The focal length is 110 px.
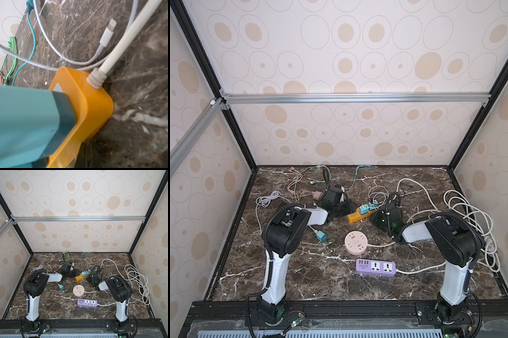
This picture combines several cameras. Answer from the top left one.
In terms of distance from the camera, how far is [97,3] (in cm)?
11.1

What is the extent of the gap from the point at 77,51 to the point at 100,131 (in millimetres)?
83

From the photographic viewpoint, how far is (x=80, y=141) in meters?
0.09

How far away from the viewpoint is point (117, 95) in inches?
3.34

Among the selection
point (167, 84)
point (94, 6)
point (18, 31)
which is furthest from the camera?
point (18, 31)

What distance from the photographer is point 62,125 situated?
7.1 centimetres

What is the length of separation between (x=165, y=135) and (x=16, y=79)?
33.5 centimetres

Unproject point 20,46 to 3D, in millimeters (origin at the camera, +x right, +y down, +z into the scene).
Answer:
(-174, -97, 307)

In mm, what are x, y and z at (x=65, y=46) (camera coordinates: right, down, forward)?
(-24, -47, 145)

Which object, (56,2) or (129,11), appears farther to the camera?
(56,2)

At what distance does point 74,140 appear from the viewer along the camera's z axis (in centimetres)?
8.3

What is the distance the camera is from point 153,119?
6.6 cm

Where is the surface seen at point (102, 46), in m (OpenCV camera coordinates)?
(0.017, -0.031, 0.096)

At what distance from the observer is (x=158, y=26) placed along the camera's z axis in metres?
0.07

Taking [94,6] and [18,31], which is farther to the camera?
[18,31]

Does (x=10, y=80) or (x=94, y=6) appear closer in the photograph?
(x=94, y=6)

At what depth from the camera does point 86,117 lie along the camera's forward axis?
0.07 meters

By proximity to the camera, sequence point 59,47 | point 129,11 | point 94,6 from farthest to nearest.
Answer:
point 59,47 > point 94,6 > point 129,11

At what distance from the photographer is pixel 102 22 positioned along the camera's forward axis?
10.4 cm

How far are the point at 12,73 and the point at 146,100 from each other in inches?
14.68

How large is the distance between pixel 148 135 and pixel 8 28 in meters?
0.49

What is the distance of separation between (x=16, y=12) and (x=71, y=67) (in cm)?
34.9

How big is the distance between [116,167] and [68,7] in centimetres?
17.8
